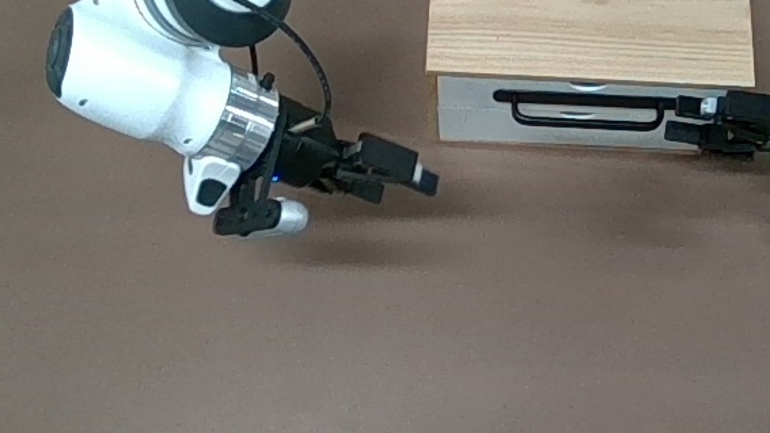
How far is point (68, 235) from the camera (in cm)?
110.0
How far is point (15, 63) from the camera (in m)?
1.18
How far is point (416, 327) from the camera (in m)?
1.06
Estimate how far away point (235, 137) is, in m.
0.74
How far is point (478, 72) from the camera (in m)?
0.94
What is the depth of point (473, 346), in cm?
105.2
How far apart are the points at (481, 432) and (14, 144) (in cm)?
69.4
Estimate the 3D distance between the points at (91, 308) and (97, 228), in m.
0.10
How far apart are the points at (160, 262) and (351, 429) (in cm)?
31.0
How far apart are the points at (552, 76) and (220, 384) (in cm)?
52.2
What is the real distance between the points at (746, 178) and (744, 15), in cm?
24.8
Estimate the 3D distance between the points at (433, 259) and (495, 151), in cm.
16.2
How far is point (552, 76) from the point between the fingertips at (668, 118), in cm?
13.3
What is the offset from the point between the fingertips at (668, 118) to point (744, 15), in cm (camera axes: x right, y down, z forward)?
8.3, -11.1, 0.6
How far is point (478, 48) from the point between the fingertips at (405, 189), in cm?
17.3
